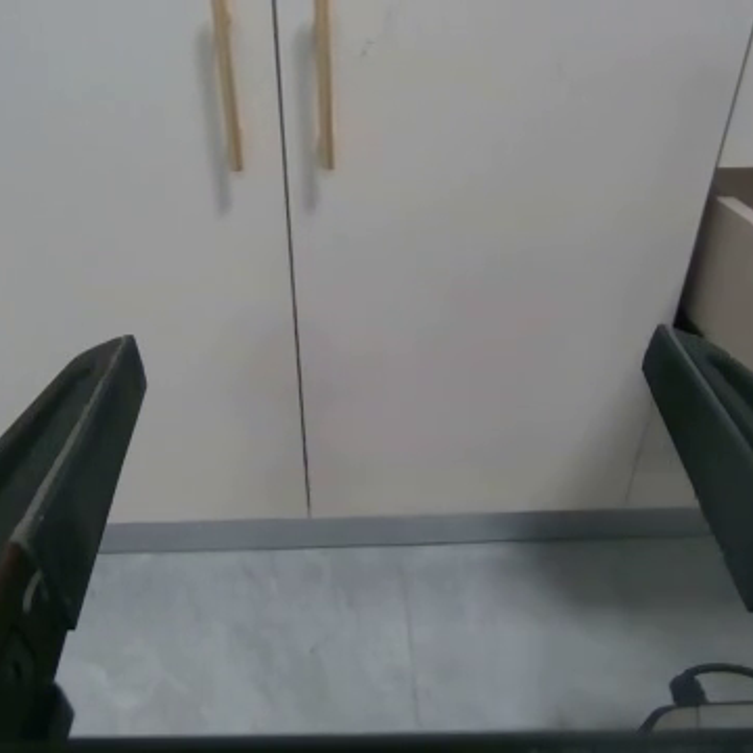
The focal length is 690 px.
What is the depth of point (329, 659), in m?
0.842
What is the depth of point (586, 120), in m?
0.580
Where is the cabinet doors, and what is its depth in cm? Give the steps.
Position in the image: (473, 252)
Opposite edges: (293, 258), (687, 258)
Apparent size = 687 - 293 = 394 px
Actual size ≈ 38.2 cm
Depth = focal length × actual size / apparent size = 690 × 38.2 / 394 = 66.9 cm
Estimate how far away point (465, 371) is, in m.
0.734
